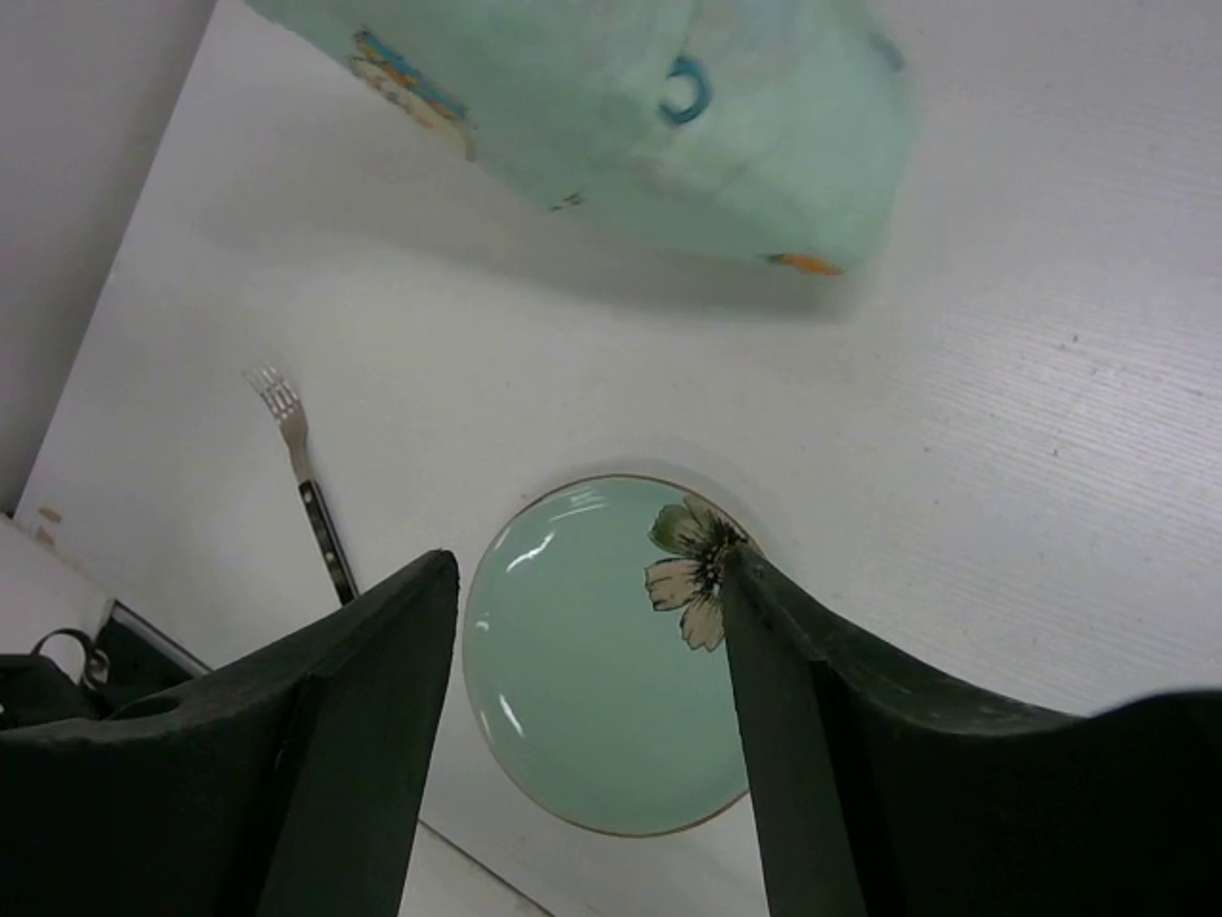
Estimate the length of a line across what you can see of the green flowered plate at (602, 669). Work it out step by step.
Actual span: about 20.2 cm
Opposite edges: (600, 832), (614, 475)
Span in pixels = sqrt((614 - 600)^2 + (832 - 475)^2) = 357 px
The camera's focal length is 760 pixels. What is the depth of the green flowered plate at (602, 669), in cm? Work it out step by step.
Distance = focal length * actual span / span in pixels = 760 * 20.2 / 357 = 43.0 cm
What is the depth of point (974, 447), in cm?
38.5
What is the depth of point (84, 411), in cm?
64.0
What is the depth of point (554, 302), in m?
0.484
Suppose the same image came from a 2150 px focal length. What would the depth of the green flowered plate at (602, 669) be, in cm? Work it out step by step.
Distance = focal length * actual span / span in pixels = 2150 * 20.2 / 357 = 121.7 cm
